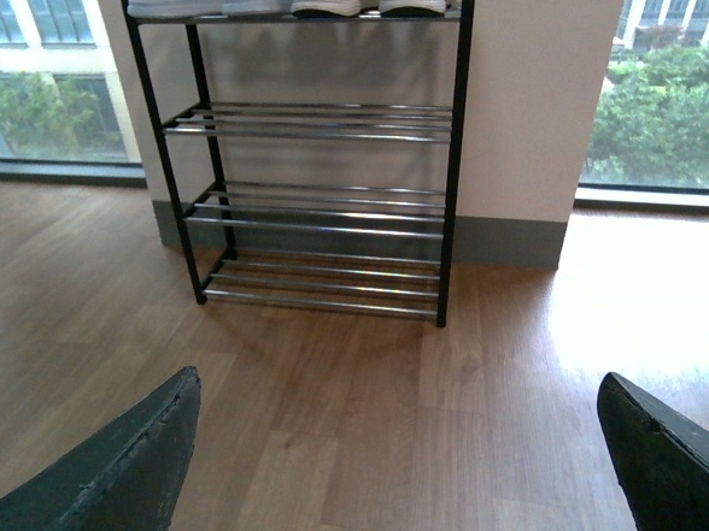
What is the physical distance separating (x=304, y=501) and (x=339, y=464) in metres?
0.072

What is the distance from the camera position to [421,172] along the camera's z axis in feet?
3.255

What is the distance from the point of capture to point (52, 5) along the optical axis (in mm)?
1301

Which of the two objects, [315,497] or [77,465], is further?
[315,497]

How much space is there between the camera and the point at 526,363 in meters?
0.841

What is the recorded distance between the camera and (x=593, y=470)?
0.657 metres

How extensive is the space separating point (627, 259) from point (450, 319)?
48.6cm

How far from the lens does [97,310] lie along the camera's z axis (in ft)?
3.326

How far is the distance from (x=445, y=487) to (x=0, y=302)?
39.63 inches

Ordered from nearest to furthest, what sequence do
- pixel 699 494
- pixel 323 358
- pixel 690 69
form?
pixel 699 494 → pixel 323 358 → pixel 690 69

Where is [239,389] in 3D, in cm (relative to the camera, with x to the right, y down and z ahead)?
(-19.6, 21.3, 81.7)

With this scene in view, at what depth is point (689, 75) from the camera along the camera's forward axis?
1108 mm

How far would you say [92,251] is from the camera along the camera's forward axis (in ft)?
3.997

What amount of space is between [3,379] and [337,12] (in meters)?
0.837

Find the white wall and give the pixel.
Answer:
[517,89]

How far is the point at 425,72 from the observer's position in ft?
2.823

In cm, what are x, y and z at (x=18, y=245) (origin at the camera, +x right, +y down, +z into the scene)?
(-87.6, -5.3, 125.4)

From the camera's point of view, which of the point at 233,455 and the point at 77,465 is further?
the point at 233,455
